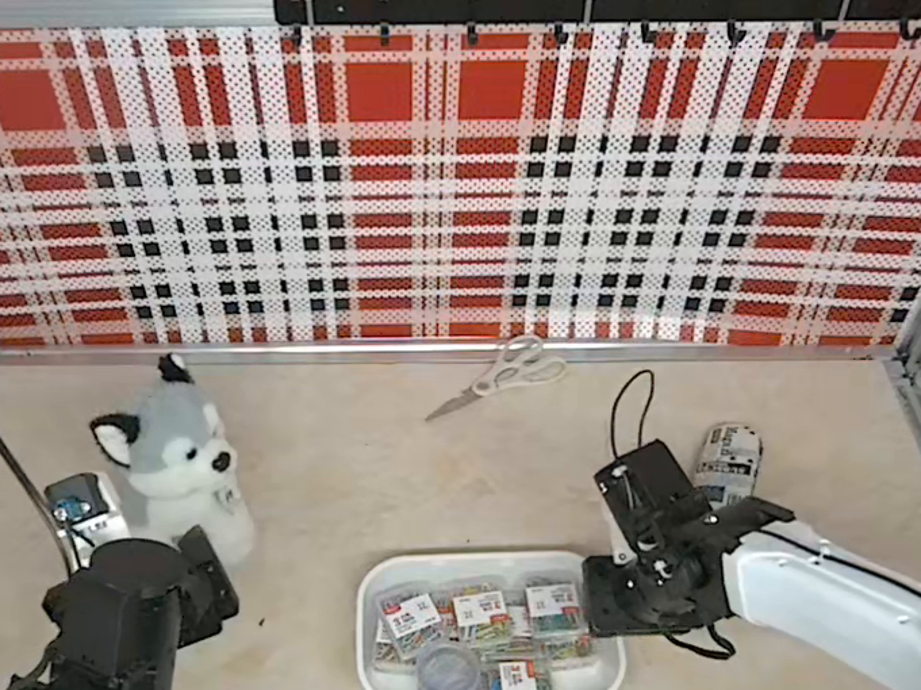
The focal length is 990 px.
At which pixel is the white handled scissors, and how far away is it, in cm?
(521, 359), 122.6 cm
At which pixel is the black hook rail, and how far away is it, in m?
(555, 8), 0.904 m
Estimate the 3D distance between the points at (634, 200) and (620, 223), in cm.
3.5
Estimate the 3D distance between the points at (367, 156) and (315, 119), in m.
0.072
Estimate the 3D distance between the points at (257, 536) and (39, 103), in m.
0.496
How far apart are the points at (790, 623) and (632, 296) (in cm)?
70.5
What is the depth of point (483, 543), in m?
1.076
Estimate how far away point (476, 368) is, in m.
1.228
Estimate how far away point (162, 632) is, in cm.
58.8
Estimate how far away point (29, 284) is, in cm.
120.0
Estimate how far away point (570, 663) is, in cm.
95.2
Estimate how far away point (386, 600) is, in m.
0.959
